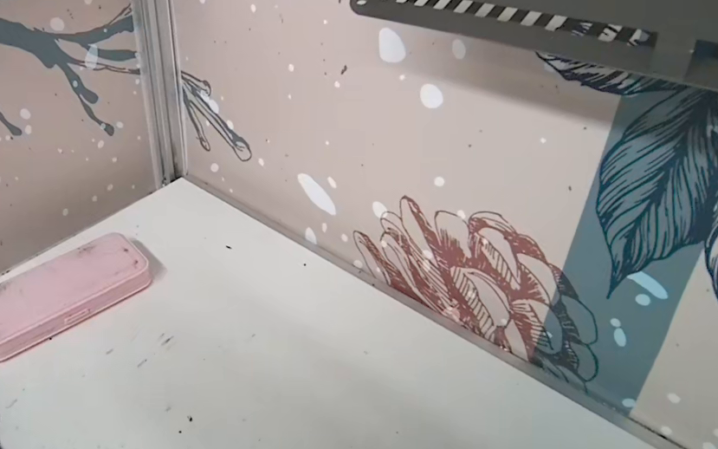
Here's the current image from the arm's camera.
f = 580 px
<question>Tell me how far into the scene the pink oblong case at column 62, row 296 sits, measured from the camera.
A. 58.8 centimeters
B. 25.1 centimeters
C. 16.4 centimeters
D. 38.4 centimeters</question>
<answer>A.</answer>
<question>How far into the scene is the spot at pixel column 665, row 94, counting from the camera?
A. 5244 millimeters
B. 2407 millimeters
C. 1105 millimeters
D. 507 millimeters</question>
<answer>D.</answer>
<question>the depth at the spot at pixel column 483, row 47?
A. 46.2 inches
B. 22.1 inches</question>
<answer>B.</answer>
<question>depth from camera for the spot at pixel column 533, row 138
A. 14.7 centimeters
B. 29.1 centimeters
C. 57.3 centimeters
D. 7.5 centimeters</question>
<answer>C.</answer>
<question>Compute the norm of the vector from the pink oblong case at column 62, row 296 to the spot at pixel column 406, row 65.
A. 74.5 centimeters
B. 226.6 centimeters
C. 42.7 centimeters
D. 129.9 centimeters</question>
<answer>C.</answer>
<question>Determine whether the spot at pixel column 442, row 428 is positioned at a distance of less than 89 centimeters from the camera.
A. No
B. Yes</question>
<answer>B.</answer>
